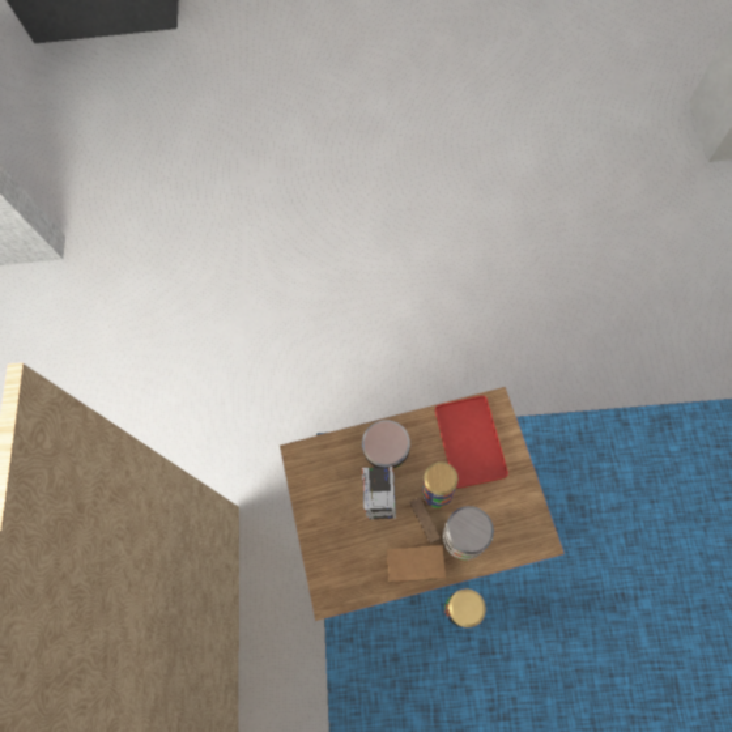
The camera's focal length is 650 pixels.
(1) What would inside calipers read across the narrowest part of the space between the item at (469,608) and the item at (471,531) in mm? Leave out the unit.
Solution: 52
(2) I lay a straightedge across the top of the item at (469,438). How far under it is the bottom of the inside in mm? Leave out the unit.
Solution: 10
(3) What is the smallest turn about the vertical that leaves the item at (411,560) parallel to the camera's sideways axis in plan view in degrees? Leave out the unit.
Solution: 4
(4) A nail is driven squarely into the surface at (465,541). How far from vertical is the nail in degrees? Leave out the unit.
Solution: 1
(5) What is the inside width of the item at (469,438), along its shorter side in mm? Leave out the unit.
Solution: 94
